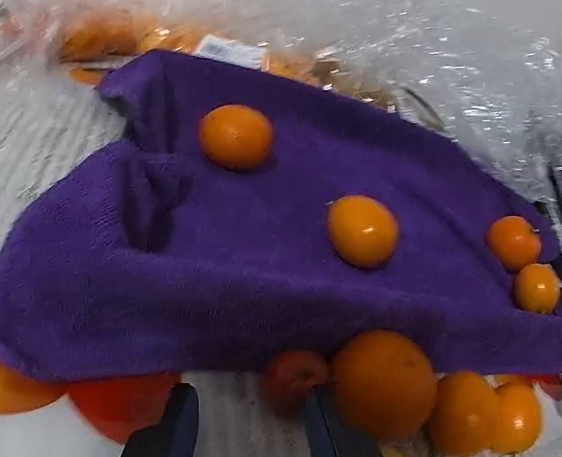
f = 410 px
1. Is the gap between the camera and the big orange at pixel [384, 384] smaller than 30 cm?
A) No
B) Yes
B) Yes
2. In three-dimensional space, how far apart are the point at [519, 214] and the point at [34, 39]?
A) 10 cm
B) 41 cm
C) 81 cm
D) 21 cm
B) 41 cm
3. What distance separates the small red fruit at pixel [293, 380] from the camera?
A) 22 cm
B) 39 cm
C) 69 cm
D) 12 cm
D) 12 cm
4. From this vantage point, how far off is the point at [140, 378]?
A) 99 cm
B) 24 cm
C) 49 cm
D) 12 cm
D) 12 cm
